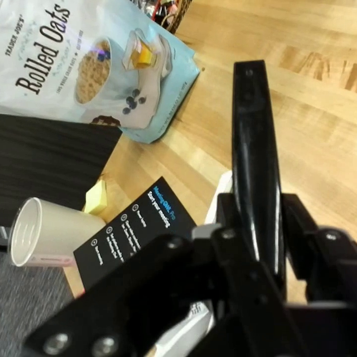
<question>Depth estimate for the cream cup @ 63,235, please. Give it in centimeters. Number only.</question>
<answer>53.0</answer>
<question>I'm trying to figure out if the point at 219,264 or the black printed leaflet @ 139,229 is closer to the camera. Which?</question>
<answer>point at 219,264</answer>
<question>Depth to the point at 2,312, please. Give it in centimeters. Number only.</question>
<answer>366.4</answer>
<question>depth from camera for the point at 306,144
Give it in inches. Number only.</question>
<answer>14.2</answer>
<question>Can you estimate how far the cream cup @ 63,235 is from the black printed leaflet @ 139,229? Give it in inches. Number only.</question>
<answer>4.8</answer>
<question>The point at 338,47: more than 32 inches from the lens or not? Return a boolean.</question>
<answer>false</answer>
